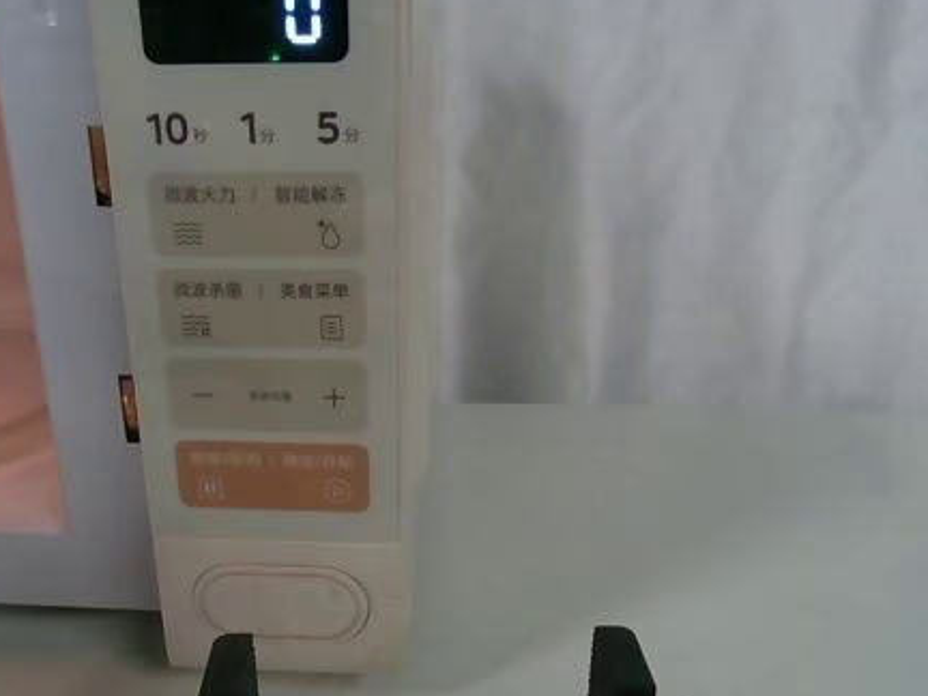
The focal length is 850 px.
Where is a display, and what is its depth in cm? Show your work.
Position in the image: (209, 13)
Endpoints: (141, 14), (347, 9)
Size in pixels = sqrt((347 - 141)^2 + (14 - 9)^2) = 206 px
Actual size ≈ 5.2 cm
Depth = focal length * actual size / size in pixels = 850 * 5.2 / 206 = 21.5 cm
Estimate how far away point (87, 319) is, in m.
0.244
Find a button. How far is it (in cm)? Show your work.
Position in the image: (321, 604)
Endpoints: (196, 599), (367, 605)
Size in pixels = sqrt((367 - 196)^2 + (605 - 599)^2) = 171 px
Actual size ≈ 5.6 cm
Depth = focal length * actual size / size in pixels = 850 * 5.6 / 171 = 27.8 cm
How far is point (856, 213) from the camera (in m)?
0.562
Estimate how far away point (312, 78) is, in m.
0.215
